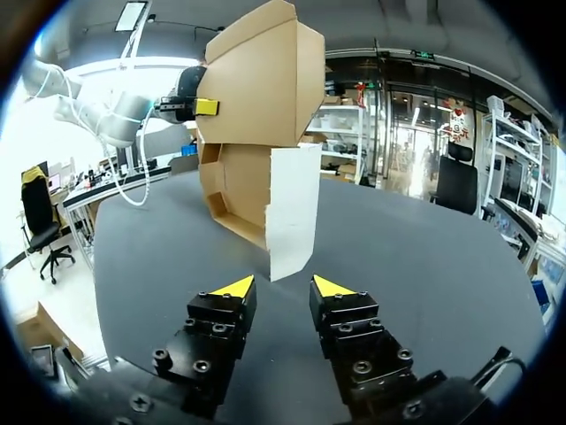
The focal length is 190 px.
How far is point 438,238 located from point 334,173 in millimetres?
2653

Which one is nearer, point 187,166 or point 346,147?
point 187,166

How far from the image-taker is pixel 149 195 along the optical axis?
0.482 metres

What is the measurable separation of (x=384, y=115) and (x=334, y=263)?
2.918 meters

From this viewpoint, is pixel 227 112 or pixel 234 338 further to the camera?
pixel 227 112

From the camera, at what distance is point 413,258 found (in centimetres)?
21.2

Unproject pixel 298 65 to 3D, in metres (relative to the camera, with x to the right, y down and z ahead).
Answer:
(0.012, -0.132, 0.130)

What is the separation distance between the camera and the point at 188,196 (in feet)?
1.510

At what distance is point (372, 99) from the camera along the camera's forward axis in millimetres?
2285

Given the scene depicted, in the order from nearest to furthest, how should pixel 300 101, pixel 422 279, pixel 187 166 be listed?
pixel 300 101 → pixel 422 279 → pixel 187 166

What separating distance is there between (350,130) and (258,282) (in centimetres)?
266.5

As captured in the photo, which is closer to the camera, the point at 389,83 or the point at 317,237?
the point at 317,237

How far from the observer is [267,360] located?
10.4 centimetres

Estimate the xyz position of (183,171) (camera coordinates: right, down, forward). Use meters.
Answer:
(-1.074, -0.437, 1.735)

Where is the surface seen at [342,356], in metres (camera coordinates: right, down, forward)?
(0.021, 0.053, 0.052)

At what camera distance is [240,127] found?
20.5cm

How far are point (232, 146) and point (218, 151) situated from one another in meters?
0.037

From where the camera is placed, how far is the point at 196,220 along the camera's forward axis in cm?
32.1

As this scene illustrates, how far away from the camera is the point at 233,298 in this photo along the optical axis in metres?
0.077

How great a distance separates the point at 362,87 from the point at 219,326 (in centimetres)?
275.1

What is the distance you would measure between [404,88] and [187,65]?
459.3cm

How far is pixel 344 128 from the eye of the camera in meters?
2.514

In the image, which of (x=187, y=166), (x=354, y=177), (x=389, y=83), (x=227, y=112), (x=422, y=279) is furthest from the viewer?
(x=389, y=83)
